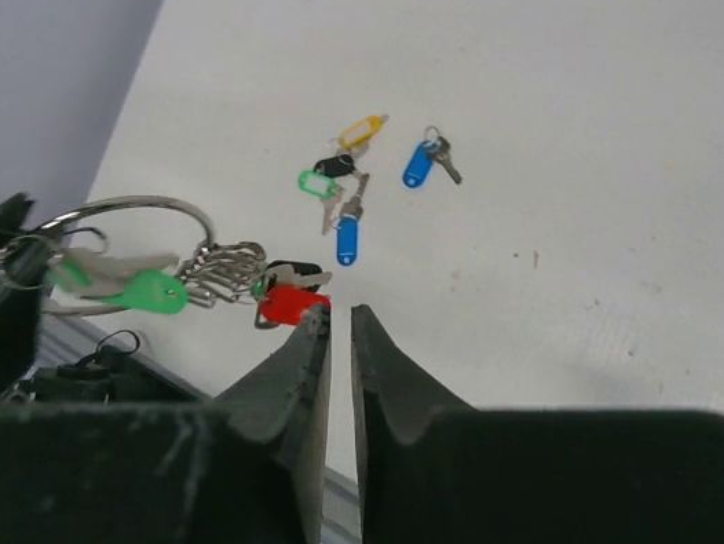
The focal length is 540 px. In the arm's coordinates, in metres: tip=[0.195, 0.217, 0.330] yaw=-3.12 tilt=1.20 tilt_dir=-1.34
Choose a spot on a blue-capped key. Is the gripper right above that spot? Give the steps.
Blue-capped key: pixel (346, 244)
Going straight down, the gripper lands at: (539, 367)
Offset right in the image ≈ -0.169 m
Offset up in the image ≈ 0.123 m
Image right, in the arm's axes = (cos(yaw), sin(yaw)) = (cos(-3.12), sin(-3.12)) = (-1.000, -0.022)
Image up, in the arm's axes = (-sin(yaw), cos(yaw)) = (0.022, -1.000)
Move = offset right × image right + offset up × image up = -0.169 × (-1.000, -0.022) + 0.123 × (0.022, -1.000) = (0.172, -0.119) m
New position = tip + move = (0.195, 0.217) + (0.172, -0.119) = (0.367, 0.098) m
Distance to move = √(0.172² + (-0.119)²) = 0.209 m
Lined up (within 0.02 m)? 0.209 ≥ 0.02, so no
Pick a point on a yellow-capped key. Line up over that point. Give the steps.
Yellow-capped key: pixel (361, 131)
Going straight down, the gripper lands at: (539, 367)
Offset right in the image ≈ -0.152 m
Offset up in the image ≈ 0.239 m
Image right, in the arm's axes = (cos(yaw), sin(yaw)) = (cos(-3.12), sin(-3.12)) = (-1.000, -0.022)
Image up, in the arm's axes = (-sin(yaw), cos(yaw)) = (0.022, -1.000)
Move = offset right × image right + offset up × image up = -0.152 × (-1.000, -0.022) + 0.239 × (0.022, -1.000) = (0.157, -0.236) m
New position = tip + move = (0.195, 0.217) + (0.157, -0.236) = (0.352, -0.019) m
Distance to move = √(0.157² + (-0.236)²) = 0.283 m
Lined up before moving (within 0.02 m)? 0.283 ≥ 0.02, so no
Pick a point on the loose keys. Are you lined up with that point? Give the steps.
Loose keys: pixel (353, 208)
Going straight down, the gripper lands at: (539, 367)
Offset right in the image ≈ -0.163 m
Offset up in the image ≈ 0.159 m
Image right, in the arm's axes = (cos(yaw), sin(yaw)) = (cos(-3.12), sin(-3.12)) = (-1.000, -0.022)
Image up, in the arm's axes = (-sin(yaw), cos(yaw)) = (0.022, -1.000)
Move = offset right × image right + offset up × image up = -0.163 × (-1.000, -0.022) + 0.159 × (0.022, -1.000) = (0.166, -0.155) m
New position = tip + move = (0.195, 0.217) + (0.166, -0.155) = (0.361, 0.062) m
Distance to move = √(0.166² + (-0.155)²) = 0.227 m
Lined up (within 0.02 m)? 0.227 ≥ 0.02, so no
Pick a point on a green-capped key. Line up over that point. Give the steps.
Green-capped key: pixel (314, 181)
Going straight down, the gripper lands at: (539, 367)
Offset right in the image ≈ -0.207 m
Offset up in the image ≈ 0.197 m
Image right, in the arm's axes = (cos(yaw), sin(yaw)) = (cos(-3.12), sin(-3.12)) = (-1.000, -0.022)
Image up, in the arm's axes = (-sin(yaw), cos(yaw)) = (0.022, -1.000)
Move = offset right × image right + offset up × image up = -0.207 × (-1.000, -0.022) + 0.197 × (0.022, -1.000) = (0.211, -0.192) m
New position = tip + move = (0.195, 0.217) + (0.211, -0.192) = (0.406, 0.025) m
Distance to move = √(0.211² + (-0.192)²) = 0.285 m
Lined up before moving (within 0.02 m)? 0.285 ≥ 0.02, so no
